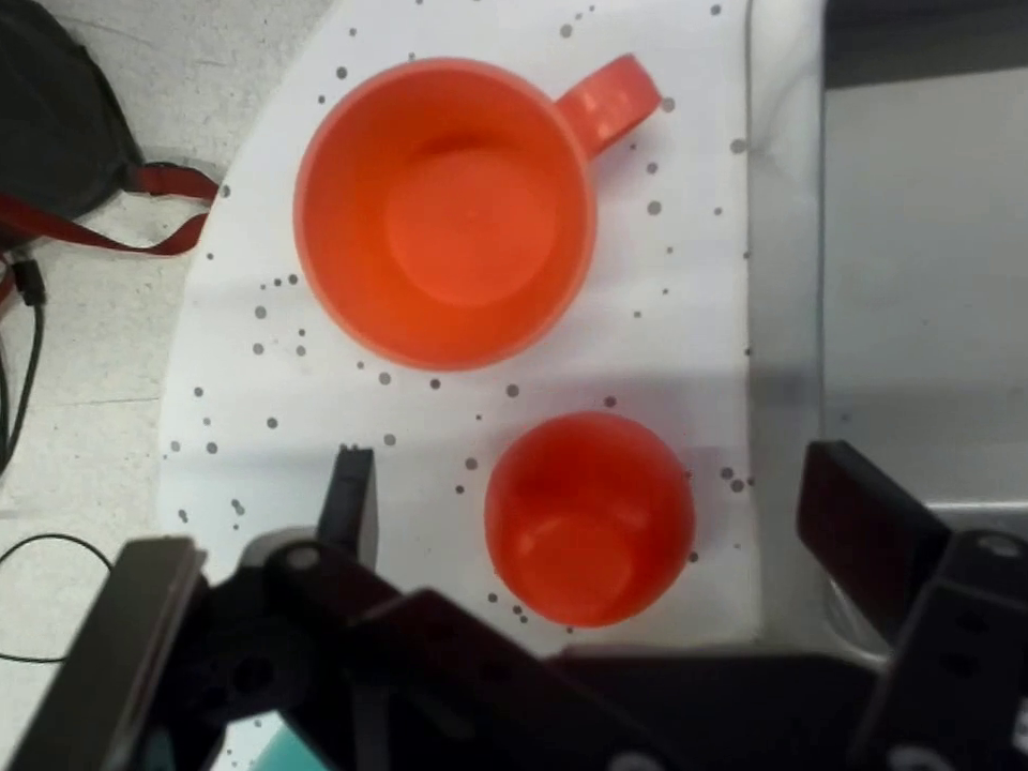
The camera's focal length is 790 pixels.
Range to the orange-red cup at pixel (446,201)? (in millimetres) 187
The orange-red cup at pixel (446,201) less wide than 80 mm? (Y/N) Y
